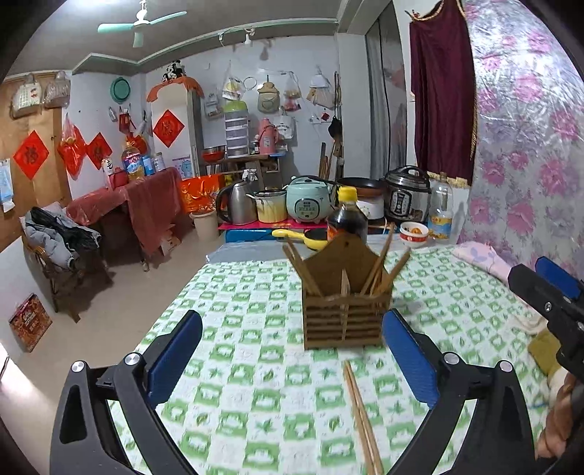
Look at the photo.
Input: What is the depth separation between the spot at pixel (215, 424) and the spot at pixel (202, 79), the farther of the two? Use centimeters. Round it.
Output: 172 cm
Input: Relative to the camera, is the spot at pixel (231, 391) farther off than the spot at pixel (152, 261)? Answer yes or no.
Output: no
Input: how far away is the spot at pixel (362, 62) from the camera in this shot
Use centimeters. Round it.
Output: 166 cm
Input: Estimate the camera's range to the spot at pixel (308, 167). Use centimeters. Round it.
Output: 246 cm
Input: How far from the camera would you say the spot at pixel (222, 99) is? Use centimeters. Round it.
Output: 206 cm
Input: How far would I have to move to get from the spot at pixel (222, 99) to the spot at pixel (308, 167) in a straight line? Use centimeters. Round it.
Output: 132 cm
